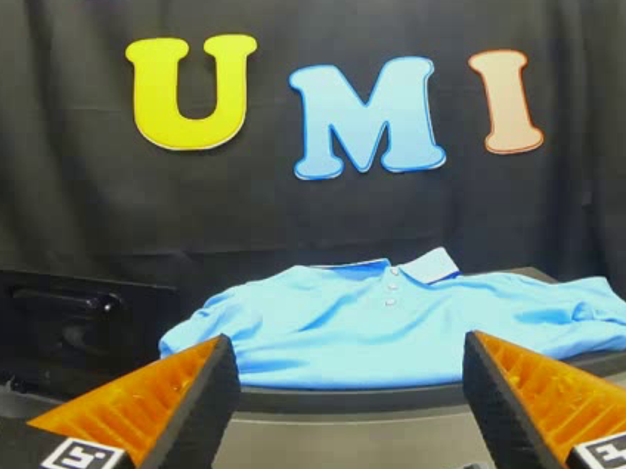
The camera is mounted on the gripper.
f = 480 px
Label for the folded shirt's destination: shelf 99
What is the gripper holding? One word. nothing
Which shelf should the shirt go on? shelf 99
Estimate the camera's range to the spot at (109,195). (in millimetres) 1069 millimeters.
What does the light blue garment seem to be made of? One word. fabric
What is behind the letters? a black backdrop
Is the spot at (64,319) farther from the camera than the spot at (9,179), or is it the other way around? The spot at (9,179).
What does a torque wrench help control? how tightly a bolt is turned
